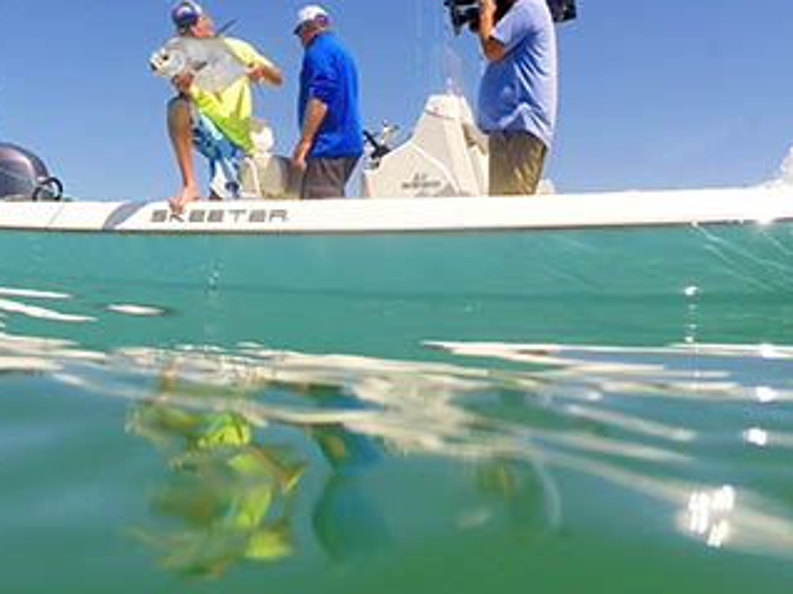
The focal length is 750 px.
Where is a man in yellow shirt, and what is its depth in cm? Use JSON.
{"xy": [213, 113], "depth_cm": 492.6}
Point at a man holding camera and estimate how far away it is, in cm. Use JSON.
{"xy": [517, 78], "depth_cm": 414.7}
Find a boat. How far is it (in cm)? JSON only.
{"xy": [497, 238], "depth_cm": 385.5}
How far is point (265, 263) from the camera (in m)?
4.439
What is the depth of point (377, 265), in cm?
413.7
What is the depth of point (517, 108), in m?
4.137
